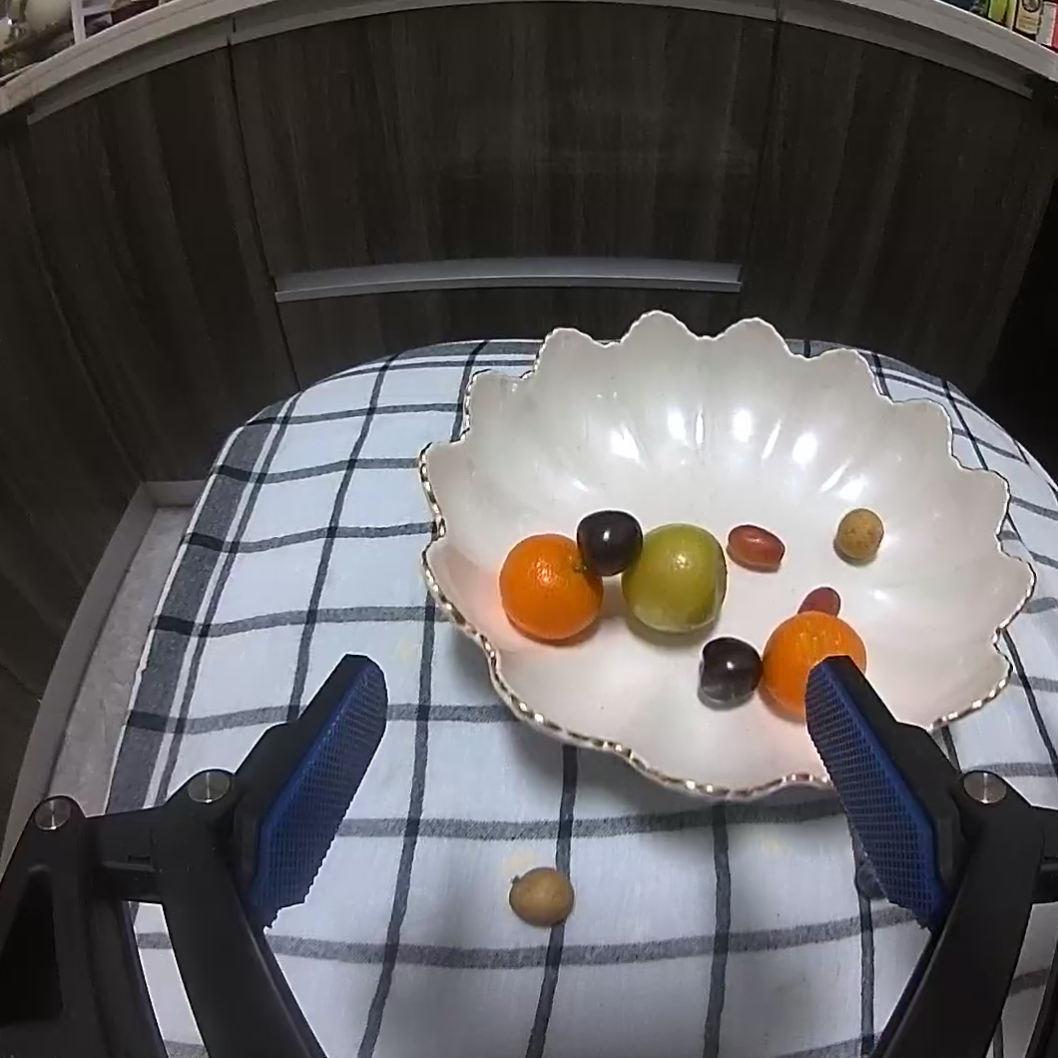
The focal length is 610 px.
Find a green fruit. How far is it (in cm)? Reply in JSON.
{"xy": [672, 587], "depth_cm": 25.0}
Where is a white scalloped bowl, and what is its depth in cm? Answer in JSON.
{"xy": [666, 425], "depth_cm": 36.4}
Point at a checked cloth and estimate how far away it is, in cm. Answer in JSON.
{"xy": [722, 970], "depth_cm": 17.4}
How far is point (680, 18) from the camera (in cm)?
48.0
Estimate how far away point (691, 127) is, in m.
0.57
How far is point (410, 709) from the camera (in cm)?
24.8
